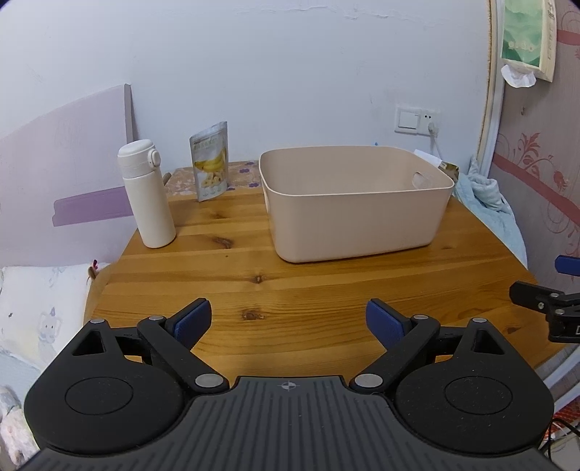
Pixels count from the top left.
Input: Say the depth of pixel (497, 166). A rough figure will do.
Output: About 75 centimeters.
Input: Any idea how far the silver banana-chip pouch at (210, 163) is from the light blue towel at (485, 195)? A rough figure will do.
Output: About 77 centimeters.
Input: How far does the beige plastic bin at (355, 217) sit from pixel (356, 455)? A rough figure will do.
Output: About 31 centimeters.
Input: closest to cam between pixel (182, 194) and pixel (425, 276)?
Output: Pixel (425, 276).
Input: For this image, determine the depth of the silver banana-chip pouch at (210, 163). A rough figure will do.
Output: About 54 centimeters.
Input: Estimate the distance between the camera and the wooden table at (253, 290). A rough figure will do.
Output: About 35 centimeters.
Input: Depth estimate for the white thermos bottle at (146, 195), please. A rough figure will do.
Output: About 37 centimeters.
